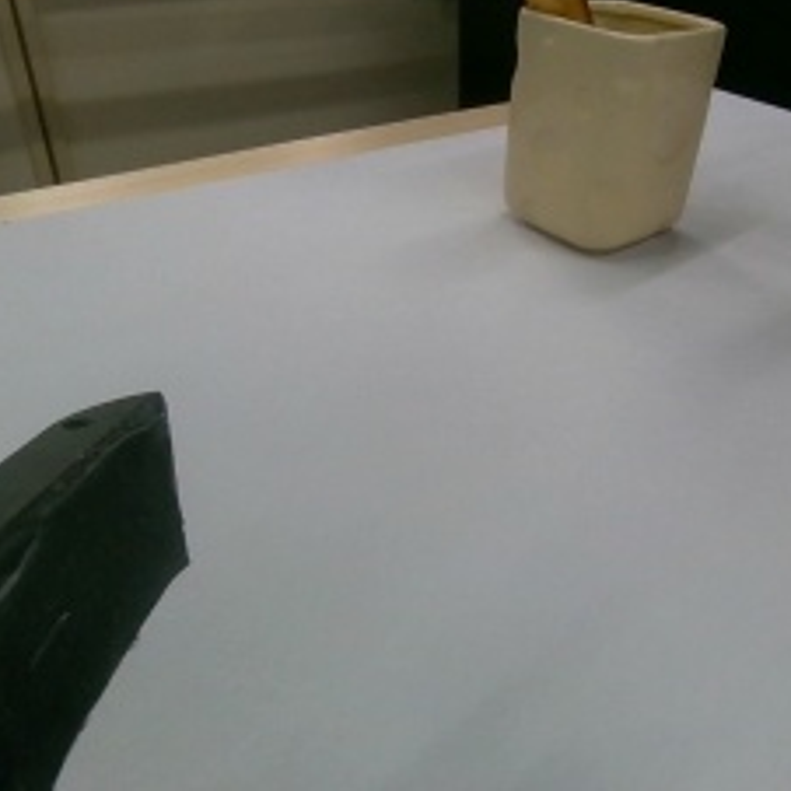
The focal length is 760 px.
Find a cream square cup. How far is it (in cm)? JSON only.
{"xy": [610, 82], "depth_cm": 34.2}
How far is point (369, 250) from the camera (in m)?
0.385
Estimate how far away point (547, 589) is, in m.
0.215
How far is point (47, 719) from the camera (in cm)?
6.2
